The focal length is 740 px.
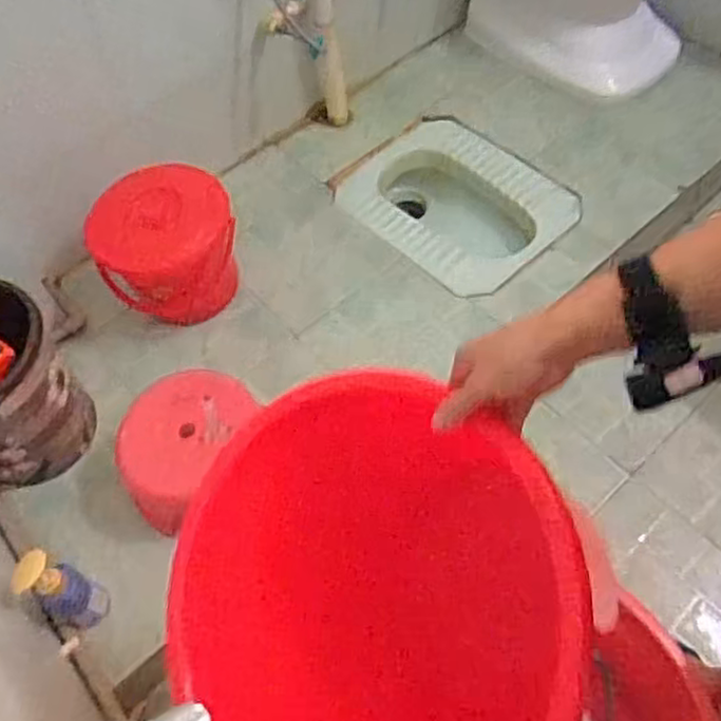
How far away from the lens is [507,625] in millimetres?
670

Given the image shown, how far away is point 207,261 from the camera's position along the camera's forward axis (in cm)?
137.1

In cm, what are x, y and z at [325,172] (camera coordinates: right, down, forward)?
(-8.1, -44.3, 171.6)

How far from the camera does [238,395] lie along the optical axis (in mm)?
1276

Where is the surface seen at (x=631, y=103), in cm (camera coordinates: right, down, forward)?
(64.0, -60.4, 167.3)

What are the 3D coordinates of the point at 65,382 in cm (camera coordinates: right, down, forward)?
(-48.8, 3.4, 126.7)

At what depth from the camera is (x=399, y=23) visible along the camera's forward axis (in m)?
1.729

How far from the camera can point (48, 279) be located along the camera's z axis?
62.16 inches

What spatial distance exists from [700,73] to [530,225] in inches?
22.88

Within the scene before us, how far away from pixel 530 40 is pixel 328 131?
513mm

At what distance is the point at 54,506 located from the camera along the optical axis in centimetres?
131.0

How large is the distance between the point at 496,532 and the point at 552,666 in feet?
0.393

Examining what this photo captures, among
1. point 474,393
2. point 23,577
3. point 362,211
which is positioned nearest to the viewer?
point 474,393

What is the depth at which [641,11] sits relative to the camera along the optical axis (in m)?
1.562

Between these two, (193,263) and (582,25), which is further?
(582,25)

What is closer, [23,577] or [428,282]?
[23,577]

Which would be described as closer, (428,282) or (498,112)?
(428,282)

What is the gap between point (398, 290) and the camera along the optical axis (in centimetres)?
145.3

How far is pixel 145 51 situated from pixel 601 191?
1.006 m

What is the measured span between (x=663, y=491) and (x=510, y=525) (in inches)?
30.86

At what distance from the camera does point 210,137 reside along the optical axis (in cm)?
175.1

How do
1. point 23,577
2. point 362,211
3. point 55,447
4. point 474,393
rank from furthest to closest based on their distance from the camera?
point 362,211 > point 55,447 > point 23,577 > point 474,393

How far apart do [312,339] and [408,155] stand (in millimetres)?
584
